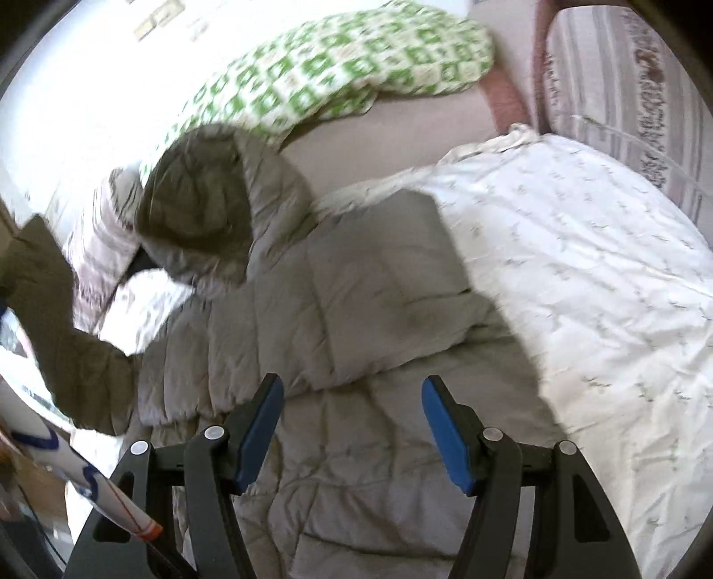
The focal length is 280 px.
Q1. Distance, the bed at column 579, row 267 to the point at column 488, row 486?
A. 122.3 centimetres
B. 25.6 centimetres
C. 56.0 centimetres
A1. B.

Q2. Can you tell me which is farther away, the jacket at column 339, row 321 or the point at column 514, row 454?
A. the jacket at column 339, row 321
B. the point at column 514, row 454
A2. A.

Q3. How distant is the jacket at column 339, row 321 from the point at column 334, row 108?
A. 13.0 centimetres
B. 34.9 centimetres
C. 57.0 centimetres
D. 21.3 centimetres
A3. B.

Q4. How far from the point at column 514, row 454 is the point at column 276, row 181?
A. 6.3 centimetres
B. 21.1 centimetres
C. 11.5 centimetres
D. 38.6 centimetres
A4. D.

